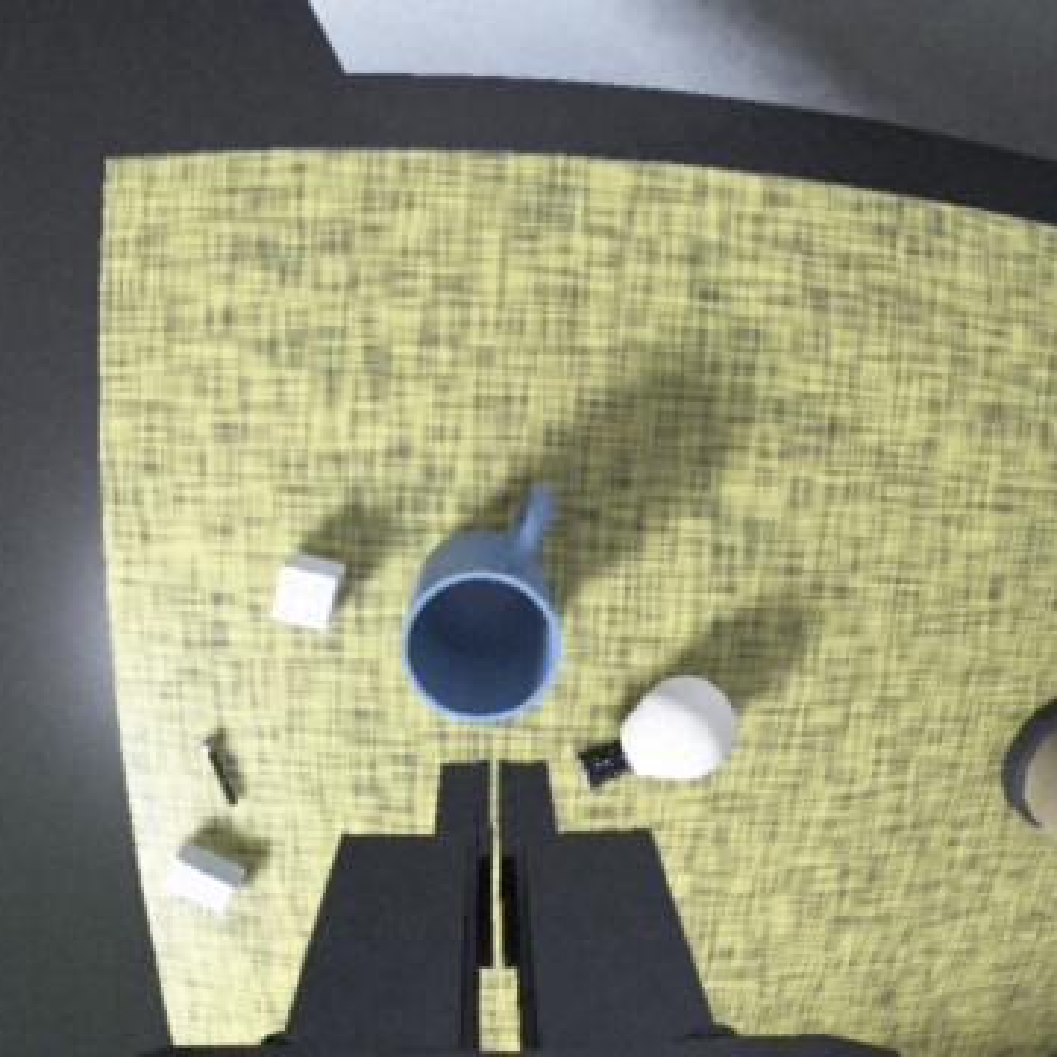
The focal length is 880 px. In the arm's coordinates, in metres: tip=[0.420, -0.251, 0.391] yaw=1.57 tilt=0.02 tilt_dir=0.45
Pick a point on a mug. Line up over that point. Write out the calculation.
Mug: pixel (482, 620)
Going straight down, the gripper lands at: (483, 491)
Error right in the image ≈ -0.001 m
Error up in the image ≈ -0.068 m
Image right, in the arm's axes = (cos(yaw), sin(yaw)) = (cos(1.57), sin(1.57)) = (0.001, 1.000)
Image up, in the arm's axes = (-sin(yaw), cos(yaw)) = (-1.000, 0.001)
Move = error right × image right + error up × image up = -0.001 × (0.001, 1.000) + (-0.068) × (-1.000, 0.001) = (0.068, -0.001) m
New position = tip + move = (0.420, -0.251) + (0.068, -0.001) = (0.488, -0.252) m
Distance to move = √(0.068² + (-0.001)²) = 0.068 m
Lined up already (within 0.02 m)? 0.068 ≥ 0.02, so no
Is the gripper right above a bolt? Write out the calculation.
Bolt: pixel (218, 770)
Going straight down, the gripper lands at: (483, 491)
Error right in the image ≈ -0.152 m
Error up in the image ≈ -0.156 m
Image right, in the arm's axes = (cos(yaw), sin(yaw)) = (cos(1.57), sin(1.57)) = (0.001, 1.000)
Image up, in the arm's axes = (-sin(yaw), cos(yaw)) = (-1.000, 0.001)
Move = error right × image right + error up × image up = -0.152 × (0.001, 1.000) + (-0.156) × (-1.000, 0.001) = (0.156, -0.152) m
New position = tip + move = (0.420, -0.251) + (0.156, -0.152) = (0.576, -0.403) m
Distance to move = √(0.156² + (-0.152)²) = 0.218 m
Lined up (within 0.02 m)? 0.218 ≥ 0.02, so no
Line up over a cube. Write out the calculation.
Cube: pixel (306, 591)
Going straight down, the gripper lands at: (483, 491)
Error right in the image ≈ -0.088 m
Error up in the image ≈ -0.044 m
Image right, in the arm's axes = (cos(yaw), sin(yaw)) = (cos(1.57), sin(1.57)) = (0.001, 1.000)
Image up, in the arm's axes = (-sin(yaw), cos(yaw)) = (-1.000, 0.001)
Move = error right × image right + error up × image up = -0.088 × (0.001, 1.000) + (-0.044) × (-1.000, 0.001) = (0.044, -0.088) m
New position = tip + move = (0.420, -0.251) + (0.044, -0.088) = (0.464, -0.339) m
Distance to move = √(0.044² + (-0.088)²) = 0.098 m
Lined up already (within 0.02 m)? 0.098 ≥ 0.02, so no
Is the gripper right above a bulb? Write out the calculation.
Bulb: pixel (665, 735)
Going straight down, the gripper lands at: (483, 491)
Error right in the image ≈ 0.088 m
Error up in the image ≈ -0.116 m
Image right, in the arm's axes = (cos(yaw), sin(yaw)) = (cos(1.57), sin(1.57)) = (0.001, 1.000)
Image up, in the arm's axes = (-sin(yaw), cos(yaw)) = (-1.000, 0.001)
Move = error right × image right + error up × image up = 0.088 × (0.001, 1.000) + (-0.116) × (-1.000, 0.001) = (0.116, 0.088) m
New position = tip + move = (0.420, -0.251) + (0.116, 0.088) = (0.536, -0.163) m
Distance to move = √(0.116² + 0.088²) = 0.146 m
Lined up (within 0.02 m)? 0.146 ≥ 0.02, so no
